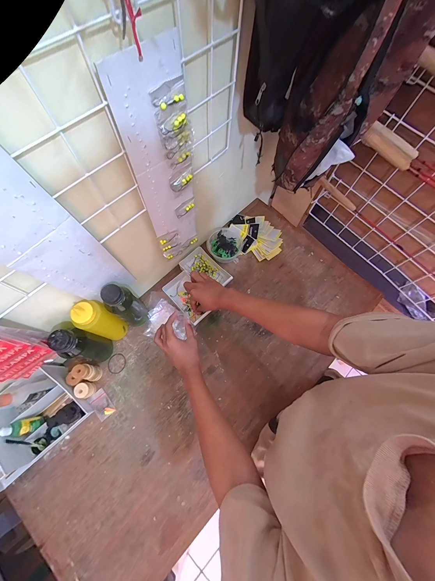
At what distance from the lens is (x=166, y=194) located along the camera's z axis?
412 mm

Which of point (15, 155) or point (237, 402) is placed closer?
point (15, 155)

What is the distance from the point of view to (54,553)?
18.88 inches

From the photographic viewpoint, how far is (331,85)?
0.342 metres

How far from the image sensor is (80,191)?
1.066 ft

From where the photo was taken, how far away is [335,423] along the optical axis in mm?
303

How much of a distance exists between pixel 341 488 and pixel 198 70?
0.539 m

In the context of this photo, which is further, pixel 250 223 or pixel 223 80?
pixel 250 223

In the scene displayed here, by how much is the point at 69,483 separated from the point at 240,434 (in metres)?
0.390

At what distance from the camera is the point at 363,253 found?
2.361 ft

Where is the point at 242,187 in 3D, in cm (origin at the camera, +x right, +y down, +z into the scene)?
(7.1, -29.1, 66.6)

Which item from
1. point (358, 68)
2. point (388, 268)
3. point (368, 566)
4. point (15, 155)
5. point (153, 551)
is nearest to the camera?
point (368, 566)

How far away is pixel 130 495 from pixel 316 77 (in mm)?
862

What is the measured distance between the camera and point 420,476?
18.4 cm

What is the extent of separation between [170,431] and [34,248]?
1.574 feet

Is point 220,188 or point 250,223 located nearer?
point 220,188

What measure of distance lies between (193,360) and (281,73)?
1.679 ft

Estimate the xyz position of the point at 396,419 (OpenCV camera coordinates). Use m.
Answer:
(0.174, 0.126, 0.229)

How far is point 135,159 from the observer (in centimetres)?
32.6

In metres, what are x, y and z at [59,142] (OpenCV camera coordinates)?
(-0.178, -0.167, 0.266)

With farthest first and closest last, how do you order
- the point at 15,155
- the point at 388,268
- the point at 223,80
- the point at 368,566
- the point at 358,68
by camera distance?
1. the point at 388,268
2. the point at 223,80
3. the point at 358,68
4. the point at 15,155
5. the point at 368,566

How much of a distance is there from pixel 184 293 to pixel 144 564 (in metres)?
0.585

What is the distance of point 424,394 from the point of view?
22.3 centimetres
